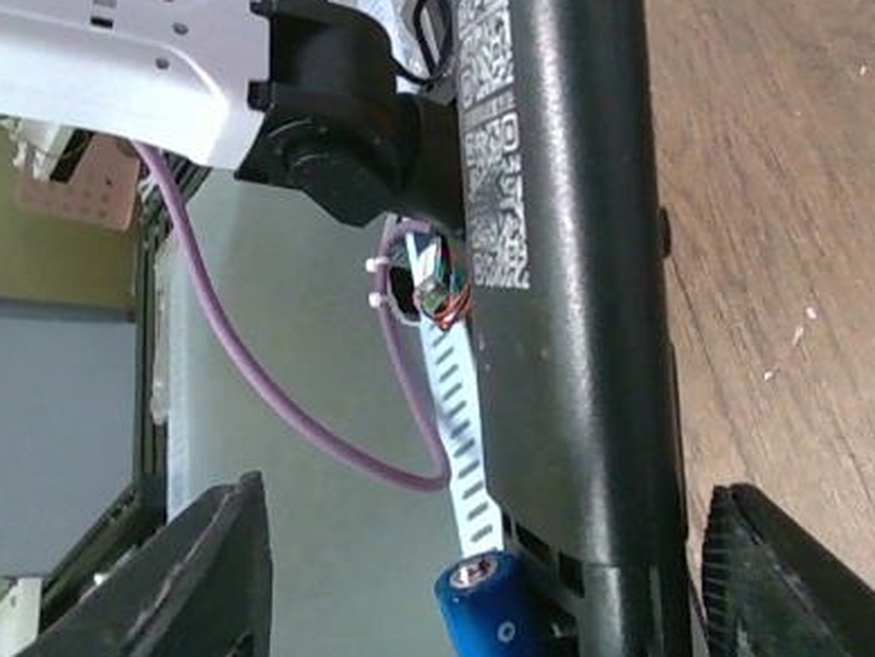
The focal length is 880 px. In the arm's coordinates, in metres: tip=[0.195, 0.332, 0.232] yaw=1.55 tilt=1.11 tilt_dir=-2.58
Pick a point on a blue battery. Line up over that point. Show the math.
Blue battery: pixel (484, 604)
Spot straight below the gripper: (529, 537)
Error right in the image ≈ -0.008 m
Error up in the image ≈ -0.007 m
Image right, in the arm's axes = (cos(yaw), sin(yaw)) = (cos(1.55), sin(1.55)) = (0.021, 1.000)
Image up, in the arm's axes = (-sin(yaw), cos(yaw)) = (-1.000, 0.021)
Move = error right × image right + error up × image up = -0.008 × (0.021, 1.000) + (-0.007) × (-1.000, 0.021) = (0.007, -0.008) m
Target = tip + move = (0.195, 0.332) + (0.007, -0.008) = (0.202, 0.324) m
Length of the move = √(0.007² + (-0.008)²) = 0.011 m
Lined up to begin with (within 0.02 m)? 0.011 < 0.02, so yes
